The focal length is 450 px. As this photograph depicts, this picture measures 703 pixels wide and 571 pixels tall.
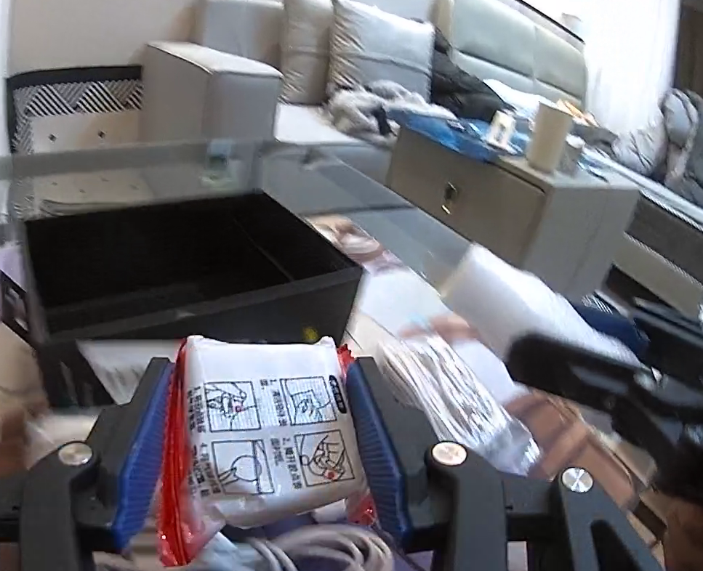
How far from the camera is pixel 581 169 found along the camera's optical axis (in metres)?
1.020

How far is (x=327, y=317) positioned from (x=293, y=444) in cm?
14.3

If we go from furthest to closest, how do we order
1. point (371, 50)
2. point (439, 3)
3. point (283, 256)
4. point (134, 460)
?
point (439, 3)
point (371, 50)
point (283, 256)
point (134, 460)

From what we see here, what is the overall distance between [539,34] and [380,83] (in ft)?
5.839

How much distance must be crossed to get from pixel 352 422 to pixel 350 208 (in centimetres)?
44.0

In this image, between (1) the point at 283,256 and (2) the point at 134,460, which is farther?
(1) the point at 283,256

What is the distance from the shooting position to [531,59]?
2418 mm

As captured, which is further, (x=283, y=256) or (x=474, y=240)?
(x=474, y=240)

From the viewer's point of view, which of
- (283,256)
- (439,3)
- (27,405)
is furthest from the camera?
(439,3)

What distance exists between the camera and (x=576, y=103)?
298.4 cm

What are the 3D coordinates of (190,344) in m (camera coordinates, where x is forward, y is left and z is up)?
(0.113, 0.042, -0.016)

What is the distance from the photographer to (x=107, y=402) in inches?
7.18

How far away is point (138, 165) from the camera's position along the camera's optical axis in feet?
1.839

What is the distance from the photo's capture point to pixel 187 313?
0.598 ft

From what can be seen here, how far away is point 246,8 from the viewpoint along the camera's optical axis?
1370mm

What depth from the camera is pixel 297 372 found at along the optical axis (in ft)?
0.383

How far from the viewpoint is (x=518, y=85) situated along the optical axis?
7.884 feet

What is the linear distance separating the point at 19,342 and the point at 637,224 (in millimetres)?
1932

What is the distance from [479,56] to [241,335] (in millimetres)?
2392

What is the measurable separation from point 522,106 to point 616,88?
68.45 inches

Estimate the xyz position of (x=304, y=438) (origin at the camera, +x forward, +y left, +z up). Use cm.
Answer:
(10.8, 1.1, -3.9)

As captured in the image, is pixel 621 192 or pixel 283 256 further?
pixel 621 192

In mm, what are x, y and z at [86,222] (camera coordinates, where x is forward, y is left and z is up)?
(239, 162, 38)
